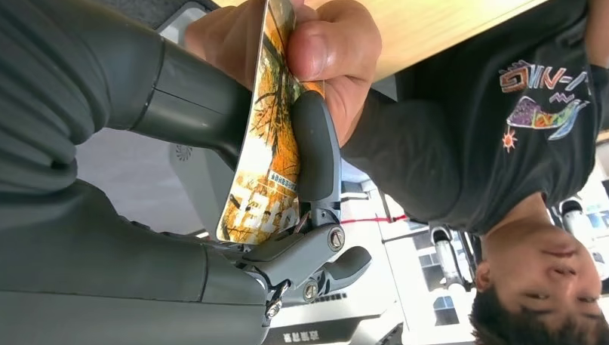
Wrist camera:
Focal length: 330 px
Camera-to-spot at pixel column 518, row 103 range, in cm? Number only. 52.4
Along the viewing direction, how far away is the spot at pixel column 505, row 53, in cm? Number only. 52.8
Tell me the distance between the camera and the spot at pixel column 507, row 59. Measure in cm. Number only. 52.9
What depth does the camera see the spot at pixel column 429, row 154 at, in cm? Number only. 51.7
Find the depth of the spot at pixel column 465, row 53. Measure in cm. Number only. 54.9
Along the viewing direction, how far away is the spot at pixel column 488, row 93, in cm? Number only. 53.1
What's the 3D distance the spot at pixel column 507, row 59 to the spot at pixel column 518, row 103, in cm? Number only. 7.4
